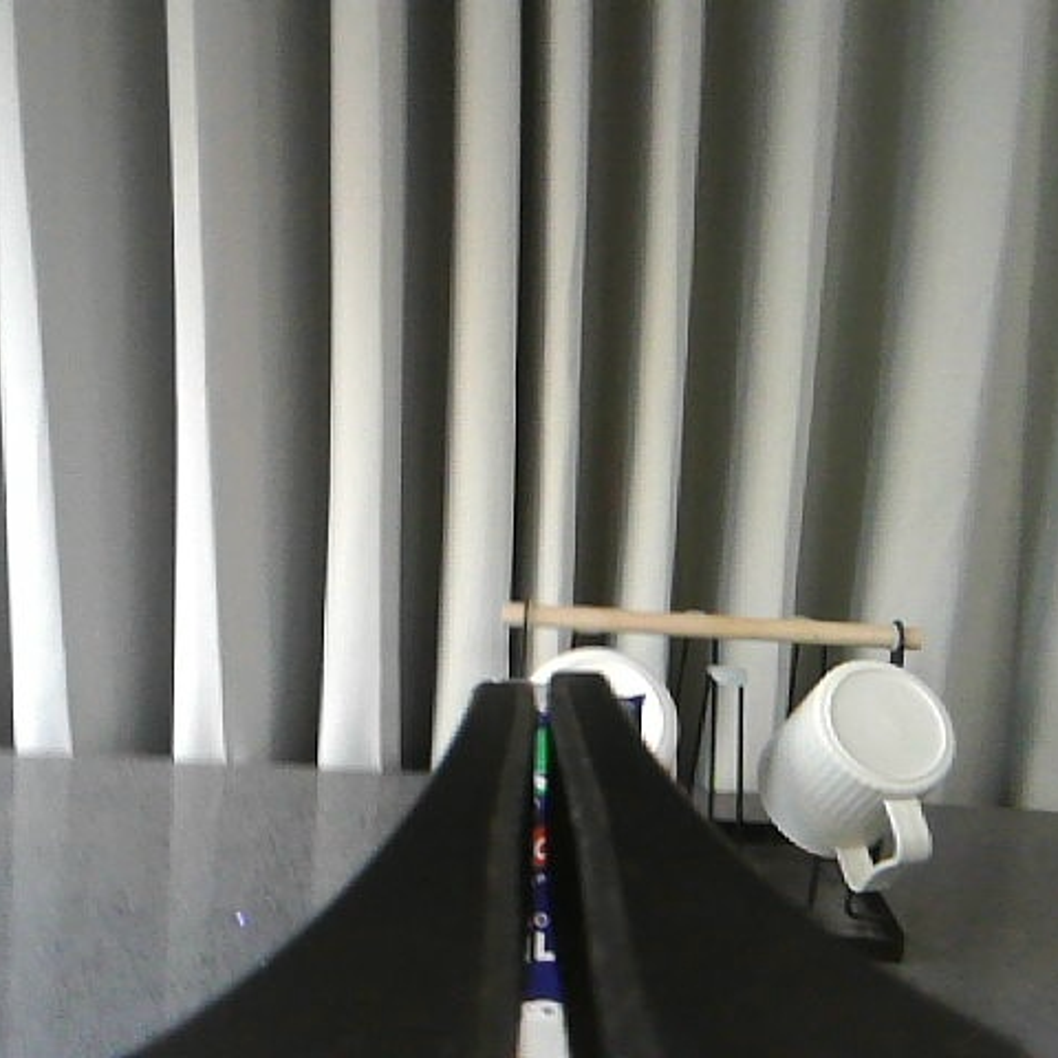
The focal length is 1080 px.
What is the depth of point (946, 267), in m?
0.732
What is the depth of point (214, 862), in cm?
68.5
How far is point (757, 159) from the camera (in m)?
0.731
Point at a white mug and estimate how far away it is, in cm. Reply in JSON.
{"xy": [849, 765], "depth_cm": 55.6}
